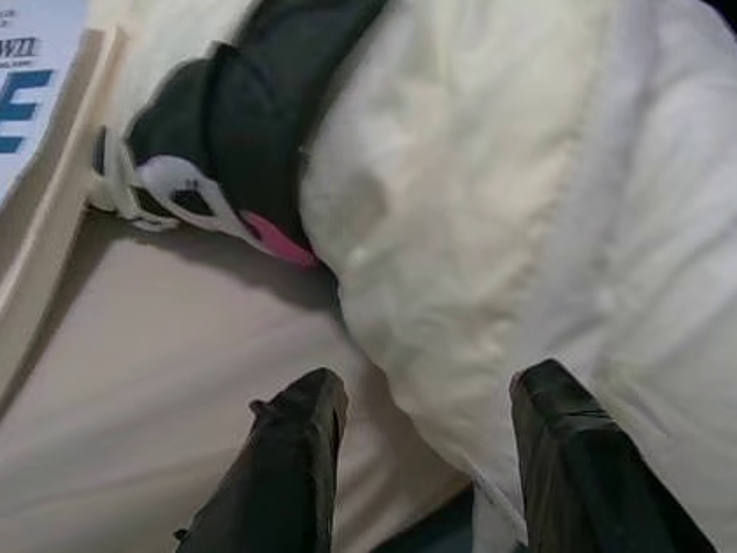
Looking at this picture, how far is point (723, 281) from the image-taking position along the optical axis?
0.248m

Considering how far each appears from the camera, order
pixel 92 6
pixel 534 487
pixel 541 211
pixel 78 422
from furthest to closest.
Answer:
pixel 92 6 → pixel 78 422 → pixel 541 211 → pixel 534 487

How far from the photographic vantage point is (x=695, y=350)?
251 millimetres

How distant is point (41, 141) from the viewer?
0.939 ft

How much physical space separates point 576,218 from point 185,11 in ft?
0.671

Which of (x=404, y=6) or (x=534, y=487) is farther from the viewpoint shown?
(x=404, y=6)

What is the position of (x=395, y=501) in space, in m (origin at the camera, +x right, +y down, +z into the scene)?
(0.015, 0.126, 0.395)

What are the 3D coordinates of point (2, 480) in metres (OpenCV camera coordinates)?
(-0.142, 0.079, 0.270)

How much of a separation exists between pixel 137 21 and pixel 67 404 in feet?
0.576

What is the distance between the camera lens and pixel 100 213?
1.159 feet

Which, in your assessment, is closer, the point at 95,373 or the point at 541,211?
the point at 541,211

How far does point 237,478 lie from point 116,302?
10.06 inches

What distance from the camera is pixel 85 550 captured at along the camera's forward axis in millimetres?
302

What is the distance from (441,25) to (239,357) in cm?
15.6

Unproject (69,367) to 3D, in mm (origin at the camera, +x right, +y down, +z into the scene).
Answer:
(-123, 37, 289)

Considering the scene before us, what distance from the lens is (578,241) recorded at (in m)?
0.230

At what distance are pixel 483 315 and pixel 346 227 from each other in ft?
0.191

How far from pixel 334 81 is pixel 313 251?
0.234 feet

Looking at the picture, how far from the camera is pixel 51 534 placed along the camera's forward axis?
288 mm

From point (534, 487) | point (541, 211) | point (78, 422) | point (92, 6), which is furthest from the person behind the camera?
point (92, 6)

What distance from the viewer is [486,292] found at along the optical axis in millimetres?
239

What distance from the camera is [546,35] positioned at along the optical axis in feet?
0.764
